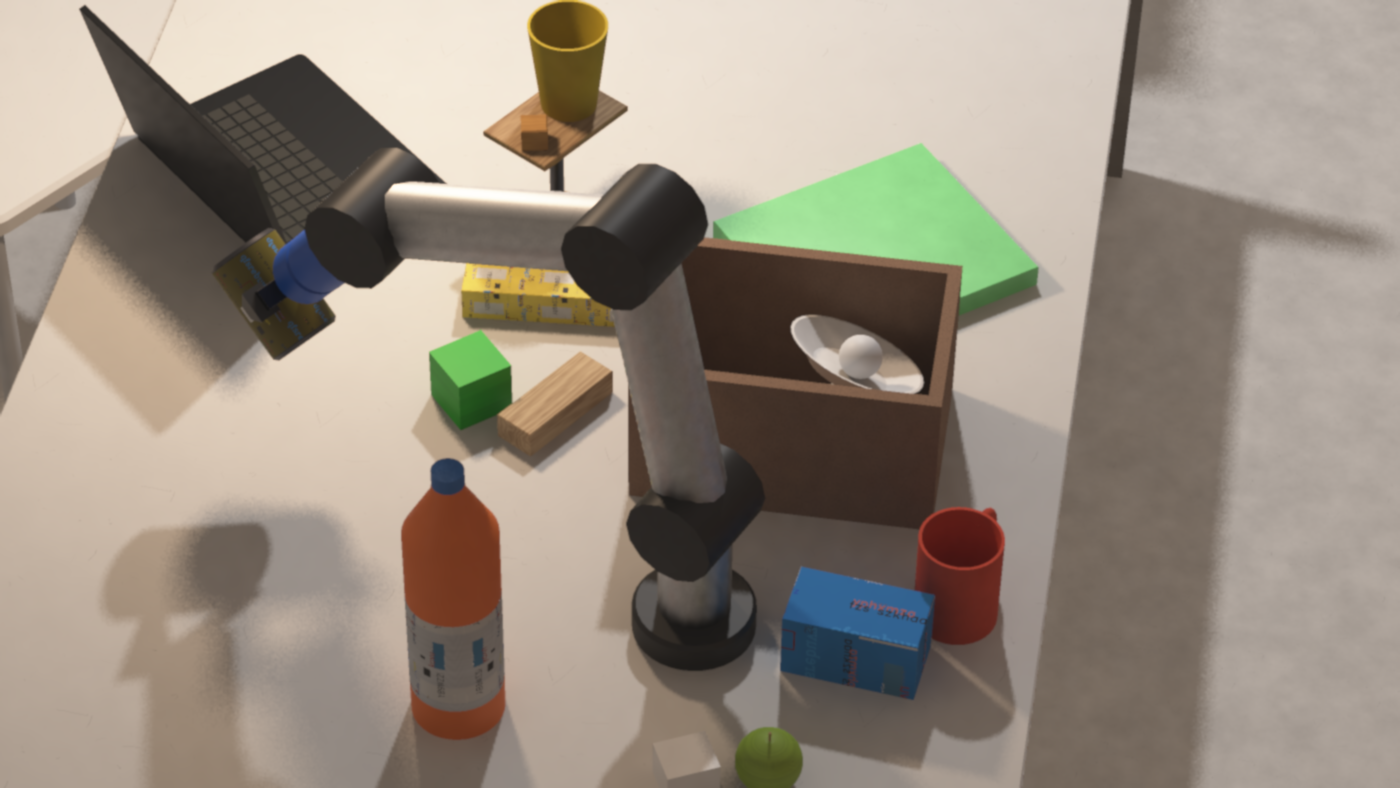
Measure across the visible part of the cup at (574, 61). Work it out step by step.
True size ~ 7.1 cm
Edges: (533, 61), (603, 61)
Apparent size = 603 - 533 = 70 px
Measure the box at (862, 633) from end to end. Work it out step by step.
True size ~ 13.8 cm
Edges: (783, 617), (929, 648)
Apparent size = sqrt((929 - 783)**2 + (648 - 617)**2) = 149 px
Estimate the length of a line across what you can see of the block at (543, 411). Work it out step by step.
True size ~ 12.9 cm
Edges: (507, 440), (603, 365)
Apparent size = sqrt((603 - 507)**2 + (440 - 365)**2) = 122 px
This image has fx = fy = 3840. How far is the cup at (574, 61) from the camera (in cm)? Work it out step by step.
Distance from the camera = focal length * true size / apparent size = 3840 * 7.1 / 70 = 389.5 cm
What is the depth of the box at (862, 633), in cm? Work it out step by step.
Distance from the camera = focal length * true size / apparent size = 3840 * 13.8 / 149 = 355.7 cm
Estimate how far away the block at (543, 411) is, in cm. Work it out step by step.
Distance from the camera = focal length * true size / apparent size = 3840 * 12.9 / 122 = 406.0 cm
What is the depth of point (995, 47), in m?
4.280
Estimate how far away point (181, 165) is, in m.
4.055
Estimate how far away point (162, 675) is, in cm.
360.1
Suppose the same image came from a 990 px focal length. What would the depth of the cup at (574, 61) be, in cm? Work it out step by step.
Distance from the camera = focal length * true size / apparent size = 990 * 7.1 / 70 = 100.4 cm
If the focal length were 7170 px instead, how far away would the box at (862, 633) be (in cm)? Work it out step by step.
Distance from the camera = focal length * true size / apparent size = 7170 * 13.8 / 149 = 664.1 cm
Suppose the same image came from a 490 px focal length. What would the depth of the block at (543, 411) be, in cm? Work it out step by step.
Distance from the camera = focal length * true size / apparent size = 490 * 12.9 / 122 = 51.8 cm
